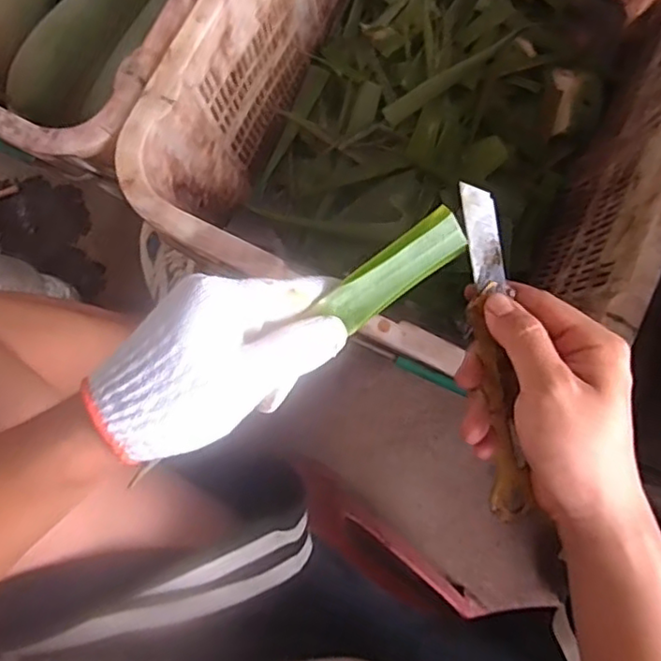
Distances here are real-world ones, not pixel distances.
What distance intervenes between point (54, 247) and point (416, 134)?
0.546 m

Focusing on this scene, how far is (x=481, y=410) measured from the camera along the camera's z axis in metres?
0.350

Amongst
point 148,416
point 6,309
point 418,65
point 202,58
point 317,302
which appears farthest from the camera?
point 418,65

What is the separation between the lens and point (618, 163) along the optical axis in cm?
69.7

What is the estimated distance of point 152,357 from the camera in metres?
0.302

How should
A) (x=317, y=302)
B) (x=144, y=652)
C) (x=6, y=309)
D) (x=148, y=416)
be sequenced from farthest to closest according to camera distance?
1. (x=6, y=309)
2. (x=144, y=652)
3. (x=317, y=302)
4. (x=148, y=416)

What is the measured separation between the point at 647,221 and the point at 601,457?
314 millimetres

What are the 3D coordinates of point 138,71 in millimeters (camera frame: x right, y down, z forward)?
(-174, -235, 540)

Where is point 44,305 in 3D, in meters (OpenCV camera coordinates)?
(-0.239, -0.024, 0.532)

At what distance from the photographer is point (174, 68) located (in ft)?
1.752

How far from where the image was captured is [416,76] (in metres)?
0.803

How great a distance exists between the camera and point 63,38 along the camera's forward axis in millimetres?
832

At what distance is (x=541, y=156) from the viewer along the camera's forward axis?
2.807 feet

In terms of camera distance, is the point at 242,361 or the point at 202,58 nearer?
the point at 242,361

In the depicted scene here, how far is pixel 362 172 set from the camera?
2.717 feet

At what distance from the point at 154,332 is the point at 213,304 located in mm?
31

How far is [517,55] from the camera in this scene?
2.689ft

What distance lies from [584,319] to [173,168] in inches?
17.50

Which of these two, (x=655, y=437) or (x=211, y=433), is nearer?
(x=211, y=433)

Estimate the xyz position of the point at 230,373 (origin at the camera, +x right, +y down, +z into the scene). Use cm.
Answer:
(-4.8, 1.9, 30.7)

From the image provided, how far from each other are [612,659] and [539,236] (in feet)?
1.944

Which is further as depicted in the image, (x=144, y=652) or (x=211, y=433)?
(x=144, y=652)

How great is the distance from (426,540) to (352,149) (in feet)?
1.785
